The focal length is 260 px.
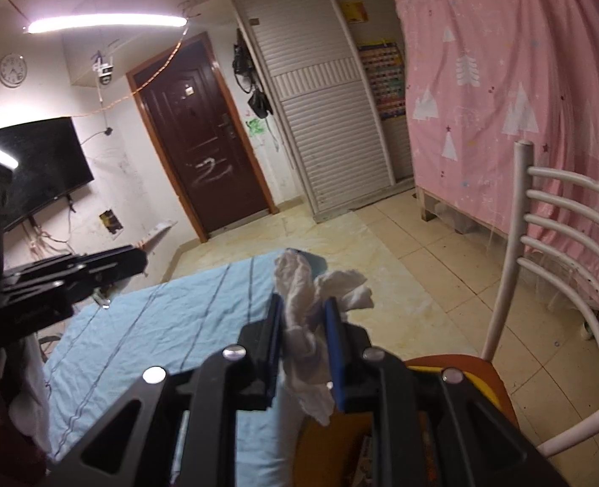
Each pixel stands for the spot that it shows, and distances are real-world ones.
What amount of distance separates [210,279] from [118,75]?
2692 millimetres

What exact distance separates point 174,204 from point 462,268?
260.2cm

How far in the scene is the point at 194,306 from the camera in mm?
347

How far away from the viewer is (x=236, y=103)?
2170 mm

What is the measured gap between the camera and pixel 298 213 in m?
2.501

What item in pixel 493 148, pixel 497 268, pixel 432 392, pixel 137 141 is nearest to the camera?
pixel 432 392

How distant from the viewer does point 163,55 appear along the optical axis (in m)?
1.776

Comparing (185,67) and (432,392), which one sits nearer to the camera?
(432,392)

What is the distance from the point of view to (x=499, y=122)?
767 mm

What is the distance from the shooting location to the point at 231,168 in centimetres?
248.6

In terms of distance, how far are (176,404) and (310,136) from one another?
1980 millimetres

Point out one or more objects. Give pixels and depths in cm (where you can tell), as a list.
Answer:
- black television (40, 163)
- yellow bin (319, 451): 26.9 cm
- blue cloth (150, 328): 33.6 cm
- crumpled white tissue (302, 315): 11.4 cm

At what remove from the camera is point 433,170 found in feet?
4.296

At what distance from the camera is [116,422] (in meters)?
0.045

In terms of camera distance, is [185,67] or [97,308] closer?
[97,308]

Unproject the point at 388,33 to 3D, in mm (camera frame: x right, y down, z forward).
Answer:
(733, -1757, 1553)

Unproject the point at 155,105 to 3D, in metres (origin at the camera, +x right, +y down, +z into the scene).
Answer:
(-1.443, -1.376, 2.060)

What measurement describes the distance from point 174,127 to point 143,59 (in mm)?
838
